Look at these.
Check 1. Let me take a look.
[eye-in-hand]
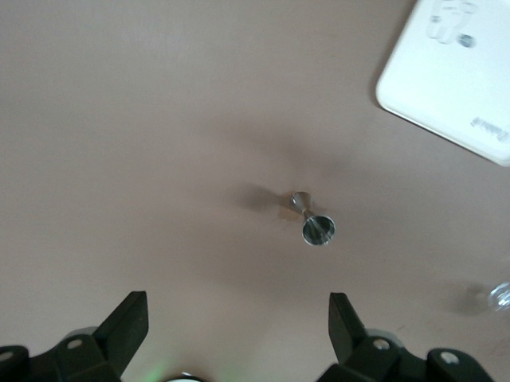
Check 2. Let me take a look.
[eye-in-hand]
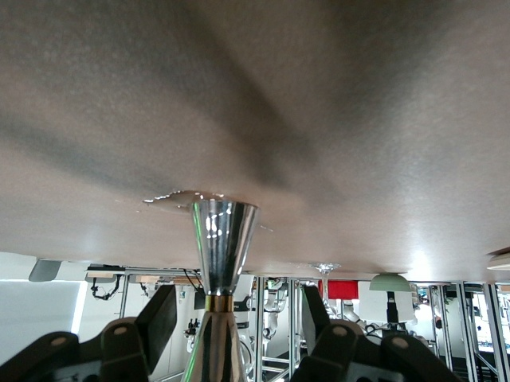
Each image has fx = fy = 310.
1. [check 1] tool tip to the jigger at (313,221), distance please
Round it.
Distance is 27 cm.
